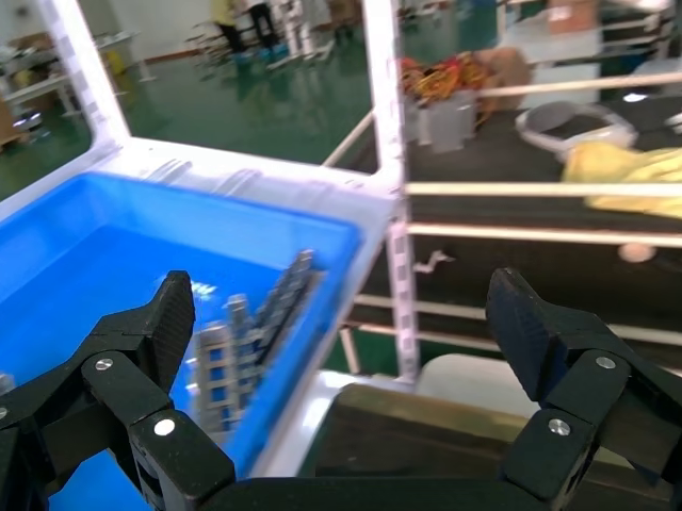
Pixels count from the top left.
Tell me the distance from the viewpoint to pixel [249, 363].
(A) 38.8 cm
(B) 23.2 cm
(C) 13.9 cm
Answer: A
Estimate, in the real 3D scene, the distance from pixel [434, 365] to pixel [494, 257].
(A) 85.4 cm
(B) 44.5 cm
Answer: A
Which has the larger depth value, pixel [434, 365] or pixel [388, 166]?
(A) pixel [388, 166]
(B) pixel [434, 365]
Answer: B
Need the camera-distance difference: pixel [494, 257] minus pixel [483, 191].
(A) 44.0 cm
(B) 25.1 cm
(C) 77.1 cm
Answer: A
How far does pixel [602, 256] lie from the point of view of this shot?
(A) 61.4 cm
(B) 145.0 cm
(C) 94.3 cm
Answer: B
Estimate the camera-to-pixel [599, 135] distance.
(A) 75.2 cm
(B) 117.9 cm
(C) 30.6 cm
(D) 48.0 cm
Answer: B
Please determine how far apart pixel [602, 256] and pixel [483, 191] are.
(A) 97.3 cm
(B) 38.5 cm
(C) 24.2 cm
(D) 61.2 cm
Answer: D
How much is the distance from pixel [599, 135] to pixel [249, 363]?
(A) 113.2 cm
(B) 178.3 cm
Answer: A
